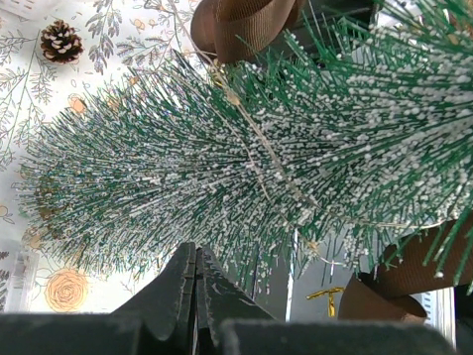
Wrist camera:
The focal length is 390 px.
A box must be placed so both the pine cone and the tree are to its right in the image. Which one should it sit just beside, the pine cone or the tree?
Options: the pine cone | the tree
the pine cone
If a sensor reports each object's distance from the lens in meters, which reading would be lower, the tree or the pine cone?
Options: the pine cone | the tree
the tree
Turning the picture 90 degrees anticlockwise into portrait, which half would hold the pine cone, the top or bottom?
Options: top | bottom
bottom
